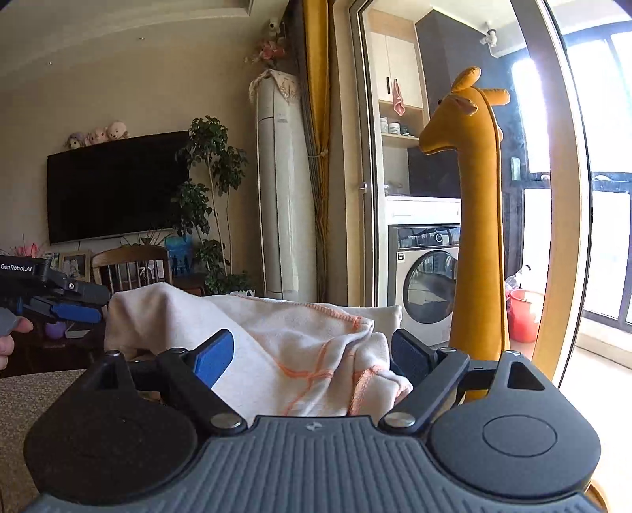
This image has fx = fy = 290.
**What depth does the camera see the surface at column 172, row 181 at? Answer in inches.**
About 69.5 inches.

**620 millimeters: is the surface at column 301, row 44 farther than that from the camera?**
Yes.

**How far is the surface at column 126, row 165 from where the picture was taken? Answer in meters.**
About 1.649 meters.

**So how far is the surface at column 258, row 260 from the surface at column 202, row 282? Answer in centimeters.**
About 39.5 centimeters.

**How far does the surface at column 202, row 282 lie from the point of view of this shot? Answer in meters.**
About 1.757 meters.

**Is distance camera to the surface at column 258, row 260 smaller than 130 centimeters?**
No.

